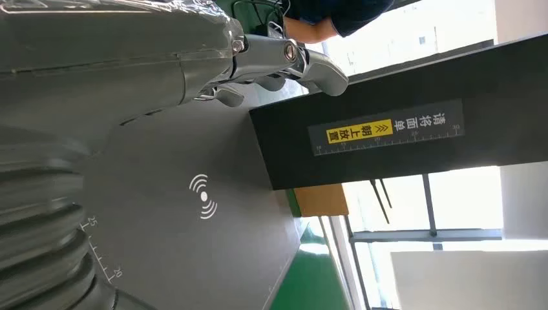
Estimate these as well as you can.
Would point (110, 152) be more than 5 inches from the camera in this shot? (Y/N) Y
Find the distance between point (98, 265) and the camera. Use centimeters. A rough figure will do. approximately 22 centimeters
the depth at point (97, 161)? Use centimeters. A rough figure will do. approximately 24 centimeters
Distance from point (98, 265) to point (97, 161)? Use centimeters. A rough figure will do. approximately 9 centimeters
